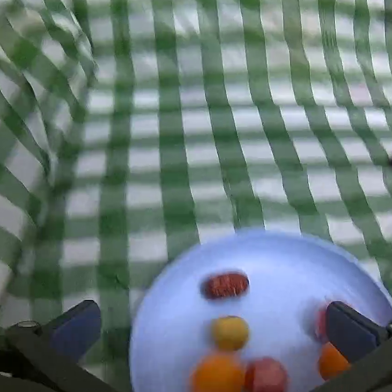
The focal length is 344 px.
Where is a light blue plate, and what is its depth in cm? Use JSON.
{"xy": [272, 254], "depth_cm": 27.3}
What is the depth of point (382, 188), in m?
0.343
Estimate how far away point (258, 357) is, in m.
0.226
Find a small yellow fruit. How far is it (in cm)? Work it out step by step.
Pixel: (230, 333)
Endpoints: (210, 334), (249, 334)
Apparent span = 249 - 210 = 39 px
Real span: about 2.7 cm
Depth = focal length * real span / apparent span = 344 * 2.7 / 39 = 23.8 cm
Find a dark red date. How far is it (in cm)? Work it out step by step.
Pixel: (224, 285)
Endpoints: (201, 288), (248, 282)
Apparent span = sqrt((248 - 201)^2 + (288 - 282)^2) = 47 px
Real span: about 3.6 cm
Depth = focal length * real span / apparent span = 344 * 3.6 / 47 = 26.3 cm
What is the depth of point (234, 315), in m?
0.247
